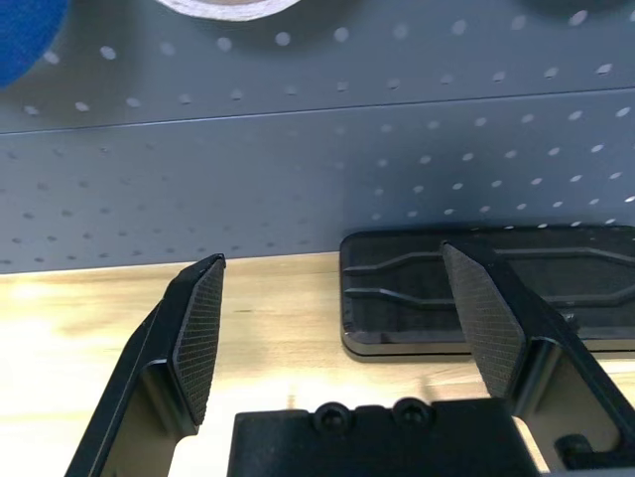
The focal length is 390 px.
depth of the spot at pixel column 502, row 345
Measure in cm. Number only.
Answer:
8.9
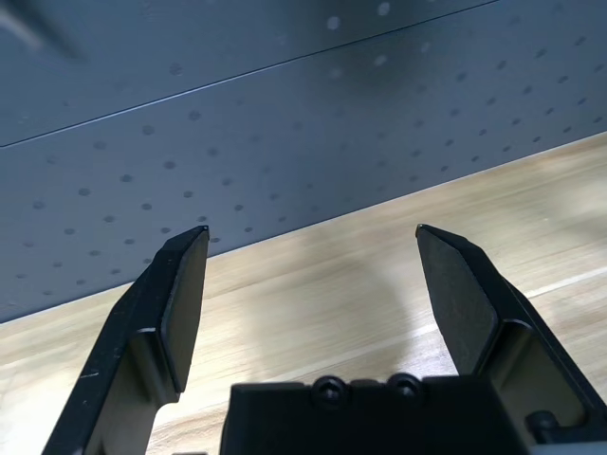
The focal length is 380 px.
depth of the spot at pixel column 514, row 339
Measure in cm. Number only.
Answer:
8.0
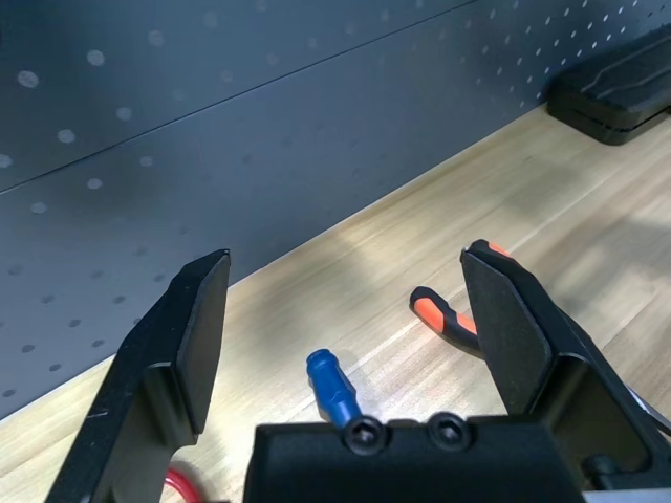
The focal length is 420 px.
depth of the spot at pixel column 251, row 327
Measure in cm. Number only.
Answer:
27.1
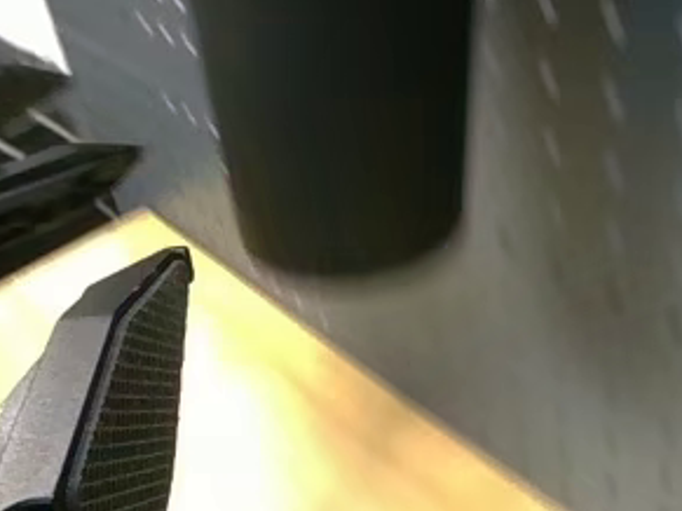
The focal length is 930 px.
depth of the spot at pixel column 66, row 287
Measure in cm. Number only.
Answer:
58.6
